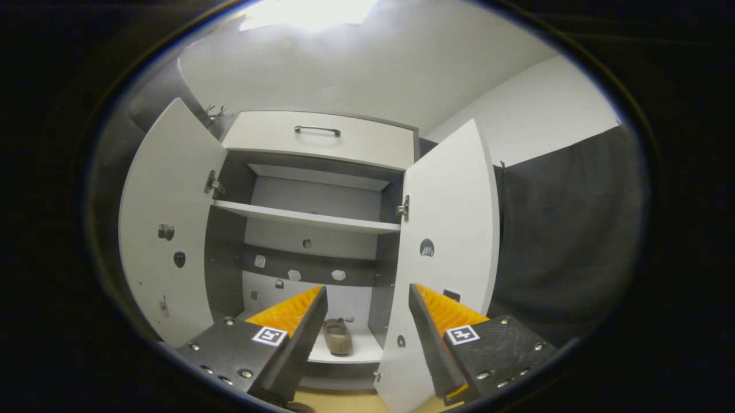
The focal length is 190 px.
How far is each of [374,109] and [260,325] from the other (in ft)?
7.448

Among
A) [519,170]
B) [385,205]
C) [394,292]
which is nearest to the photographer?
[394,292]

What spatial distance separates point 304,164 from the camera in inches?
16.94

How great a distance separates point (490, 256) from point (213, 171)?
0.531 meters

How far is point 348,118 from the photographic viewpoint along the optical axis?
43.2 centimetres

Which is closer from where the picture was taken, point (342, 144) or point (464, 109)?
point (342, 144)

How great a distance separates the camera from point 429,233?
294 mm

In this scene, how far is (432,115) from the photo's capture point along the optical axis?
6.072ft

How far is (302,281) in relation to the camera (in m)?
0.590

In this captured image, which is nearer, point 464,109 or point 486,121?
point 486,121

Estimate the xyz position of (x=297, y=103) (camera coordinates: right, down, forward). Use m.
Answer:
(-0.817, -1.391, 1.666)

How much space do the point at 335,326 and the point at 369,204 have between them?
0.510 m

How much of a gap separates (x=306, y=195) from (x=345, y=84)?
1572 mm

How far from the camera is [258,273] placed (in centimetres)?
55.2

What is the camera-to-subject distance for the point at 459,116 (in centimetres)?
166.9

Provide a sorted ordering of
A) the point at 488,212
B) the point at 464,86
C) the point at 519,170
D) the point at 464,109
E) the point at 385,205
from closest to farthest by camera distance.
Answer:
the point at 488,212
the point at 385,205
the point at 519,170
the point at 464,86
the point at 464,109

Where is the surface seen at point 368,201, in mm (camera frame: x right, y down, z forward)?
(1, -39, 695)

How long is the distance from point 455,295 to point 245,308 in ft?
2.418

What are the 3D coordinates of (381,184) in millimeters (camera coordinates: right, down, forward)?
(43, -97, 607)

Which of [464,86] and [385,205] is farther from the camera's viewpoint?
[464,86]

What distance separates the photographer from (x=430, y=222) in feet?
0.973

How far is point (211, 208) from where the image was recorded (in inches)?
13.13

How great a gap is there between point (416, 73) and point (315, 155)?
1658mm
